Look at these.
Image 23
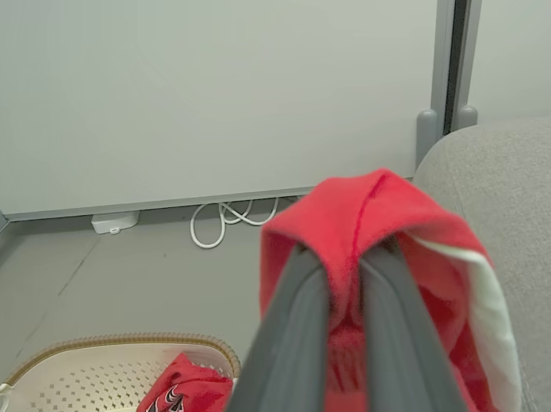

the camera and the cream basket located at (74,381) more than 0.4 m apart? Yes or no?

Yes

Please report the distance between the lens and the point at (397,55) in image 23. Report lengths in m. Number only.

0.645

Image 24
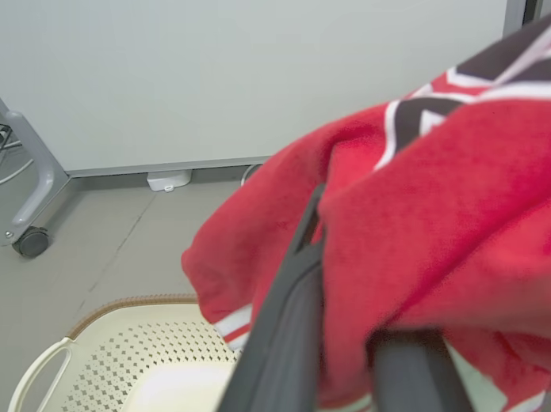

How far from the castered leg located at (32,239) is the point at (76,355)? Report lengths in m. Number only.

0.448

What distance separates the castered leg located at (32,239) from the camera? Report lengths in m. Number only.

0.890

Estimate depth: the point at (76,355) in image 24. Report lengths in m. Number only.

0.537

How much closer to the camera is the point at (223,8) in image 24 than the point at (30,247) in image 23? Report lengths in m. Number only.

0.356

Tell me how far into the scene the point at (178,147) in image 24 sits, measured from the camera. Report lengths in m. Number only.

0.864

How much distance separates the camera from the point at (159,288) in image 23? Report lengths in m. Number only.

0.814

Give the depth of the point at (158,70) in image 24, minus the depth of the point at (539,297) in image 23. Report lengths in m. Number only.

0.489

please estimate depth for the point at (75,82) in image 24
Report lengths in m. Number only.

0.793

